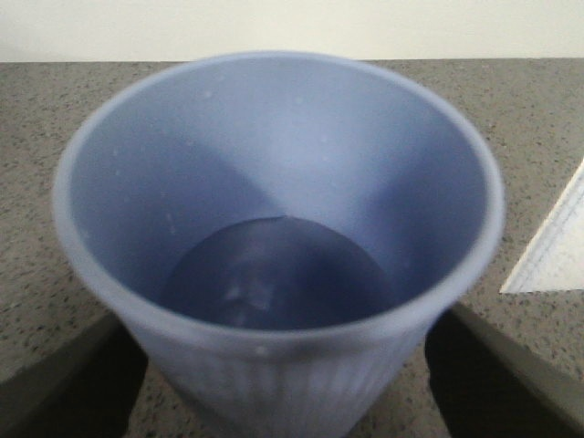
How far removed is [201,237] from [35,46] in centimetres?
27.3

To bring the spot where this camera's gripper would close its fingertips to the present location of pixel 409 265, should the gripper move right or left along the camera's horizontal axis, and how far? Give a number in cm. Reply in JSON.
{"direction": "right", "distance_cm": 2.6}

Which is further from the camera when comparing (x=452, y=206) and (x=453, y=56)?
(x=453, y=56)

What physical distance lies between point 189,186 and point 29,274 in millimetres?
123

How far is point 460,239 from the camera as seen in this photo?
0.083 meters

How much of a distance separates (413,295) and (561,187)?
189 millimetres

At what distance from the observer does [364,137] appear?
0.355 ft

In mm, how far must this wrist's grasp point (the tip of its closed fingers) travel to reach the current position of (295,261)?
24

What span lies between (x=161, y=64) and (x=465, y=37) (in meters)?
0.226

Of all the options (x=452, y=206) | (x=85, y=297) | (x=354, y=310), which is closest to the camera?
(x=452, y=206)

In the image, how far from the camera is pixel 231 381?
6.7 centimetres

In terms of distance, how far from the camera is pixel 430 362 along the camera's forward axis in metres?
0.112

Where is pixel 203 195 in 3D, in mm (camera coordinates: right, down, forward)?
(-23, -3, 121)

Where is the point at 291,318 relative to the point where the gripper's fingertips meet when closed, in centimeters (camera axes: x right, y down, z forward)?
(-0.2, -0.1, 1.2)

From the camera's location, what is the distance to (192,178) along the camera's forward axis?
11.5cm

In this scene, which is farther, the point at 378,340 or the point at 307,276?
the point at 307,276

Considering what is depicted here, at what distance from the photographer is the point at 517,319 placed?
0.188 m

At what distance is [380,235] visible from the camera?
121 mm

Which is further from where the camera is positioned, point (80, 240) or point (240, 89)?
point (240, 89)

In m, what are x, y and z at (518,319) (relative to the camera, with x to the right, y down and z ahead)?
(0.095, 0.046, 0.188)

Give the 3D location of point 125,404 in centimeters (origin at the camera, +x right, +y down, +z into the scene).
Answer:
(-3.4, 4.1, 9.5)

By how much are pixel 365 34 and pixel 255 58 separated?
252 mm

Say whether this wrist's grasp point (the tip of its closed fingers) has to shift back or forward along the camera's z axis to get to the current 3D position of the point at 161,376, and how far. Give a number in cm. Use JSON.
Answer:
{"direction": "forward", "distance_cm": 4.7}

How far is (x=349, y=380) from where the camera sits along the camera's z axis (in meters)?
0.069

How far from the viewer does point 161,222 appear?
111 mm

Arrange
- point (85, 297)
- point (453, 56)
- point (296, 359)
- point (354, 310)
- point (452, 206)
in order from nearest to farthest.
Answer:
point (296, 359), point (452, 206), point (354, 310), point (85, 297), point (453, 56)

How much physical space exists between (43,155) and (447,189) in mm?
235
